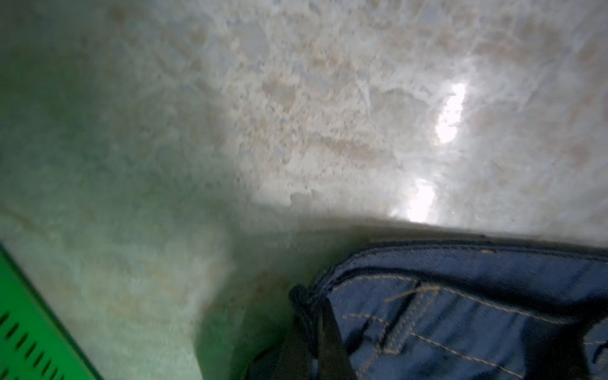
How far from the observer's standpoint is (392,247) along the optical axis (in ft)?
0.350

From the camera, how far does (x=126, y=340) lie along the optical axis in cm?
13.4

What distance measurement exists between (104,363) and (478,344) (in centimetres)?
24.4

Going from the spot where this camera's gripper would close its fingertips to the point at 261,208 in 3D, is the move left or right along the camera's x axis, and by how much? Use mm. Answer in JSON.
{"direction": "left", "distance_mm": 22}

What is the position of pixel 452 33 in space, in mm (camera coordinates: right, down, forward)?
(46, -47, 70)

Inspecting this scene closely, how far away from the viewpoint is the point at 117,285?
11.3cm

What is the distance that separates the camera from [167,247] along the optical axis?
103mm

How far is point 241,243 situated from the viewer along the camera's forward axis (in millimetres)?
105

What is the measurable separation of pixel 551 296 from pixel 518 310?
0.022 metres

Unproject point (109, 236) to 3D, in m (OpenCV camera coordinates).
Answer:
(-0.094, 0.021, 0.099)

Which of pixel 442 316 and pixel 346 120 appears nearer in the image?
pixel 346 120

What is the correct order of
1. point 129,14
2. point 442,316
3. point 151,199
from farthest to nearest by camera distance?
1. point 442,316
2. point 151,199
3. point 129,14

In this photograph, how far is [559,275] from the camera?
0.120m

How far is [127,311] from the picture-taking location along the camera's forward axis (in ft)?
0.401

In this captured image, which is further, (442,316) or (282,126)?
(442,316)

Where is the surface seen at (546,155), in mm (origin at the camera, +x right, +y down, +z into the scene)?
(101, -13, 92)

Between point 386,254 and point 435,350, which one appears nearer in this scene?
point 386,254

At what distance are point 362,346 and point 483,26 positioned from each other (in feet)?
0.502

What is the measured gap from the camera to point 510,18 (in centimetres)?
6.9

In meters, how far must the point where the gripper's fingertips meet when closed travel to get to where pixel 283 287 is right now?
0.030

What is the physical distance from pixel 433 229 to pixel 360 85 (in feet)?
0.246

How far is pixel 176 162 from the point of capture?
8.5 cm

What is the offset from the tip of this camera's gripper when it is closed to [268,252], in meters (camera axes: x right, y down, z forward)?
(-0.021, -0.019, 0.014)

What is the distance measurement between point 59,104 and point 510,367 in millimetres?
267

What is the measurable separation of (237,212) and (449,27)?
0.333 feet

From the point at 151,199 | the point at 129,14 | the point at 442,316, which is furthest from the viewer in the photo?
the point at 442,316

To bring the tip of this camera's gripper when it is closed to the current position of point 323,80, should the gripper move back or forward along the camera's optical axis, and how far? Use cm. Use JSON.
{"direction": "back", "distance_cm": 2.0}
